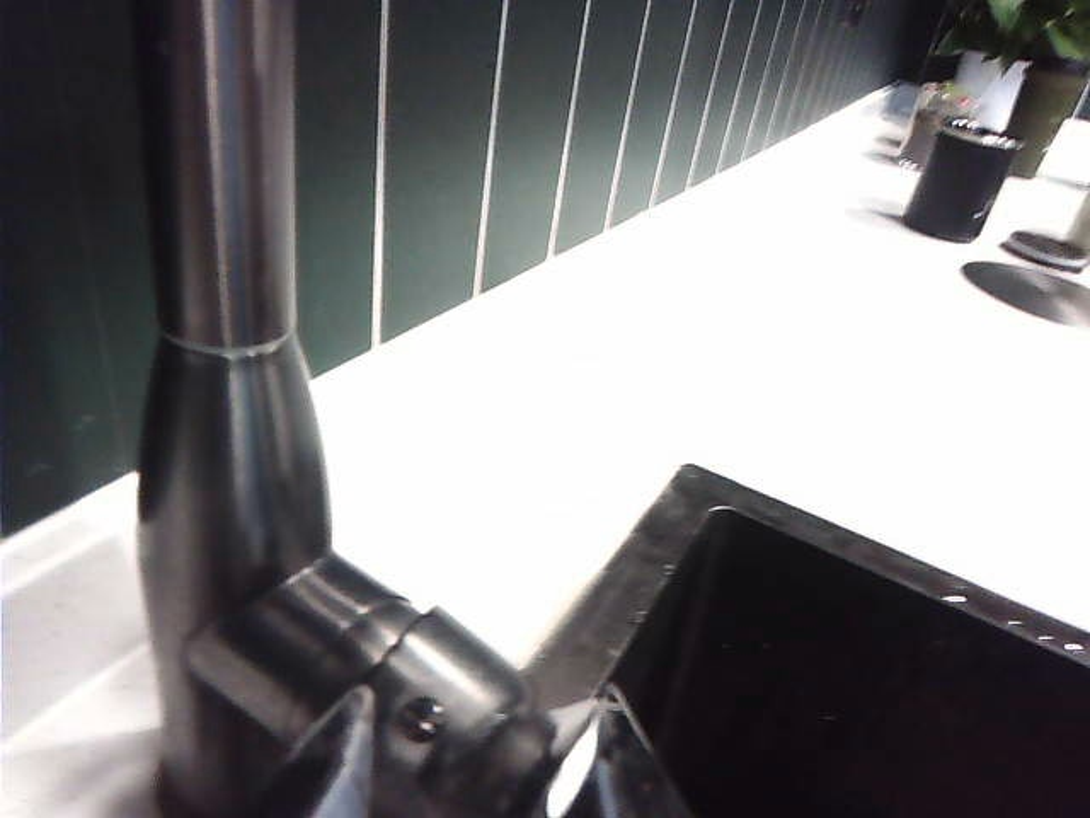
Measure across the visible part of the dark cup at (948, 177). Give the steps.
True size ≈ 7.4 cm
Endpoints: (924, 167), (995, 197)
Size in pixels = √((995 - 924)² + (197 - 167)²) = 77 px
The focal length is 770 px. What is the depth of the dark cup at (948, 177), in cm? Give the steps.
Distance from the camera = focal length · true size / size in pixels = 770 · 7.4 / 77 = 74.0 cm
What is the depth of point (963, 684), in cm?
34.1
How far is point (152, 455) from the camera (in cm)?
15.1
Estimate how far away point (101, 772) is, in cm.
21.5
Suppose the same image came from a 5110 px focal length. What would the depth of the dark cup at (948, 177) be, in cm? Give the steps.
Distance from the camera = focal length · true size / size in pixels = 5110 · 7.4 / 77 = 491.1 cm
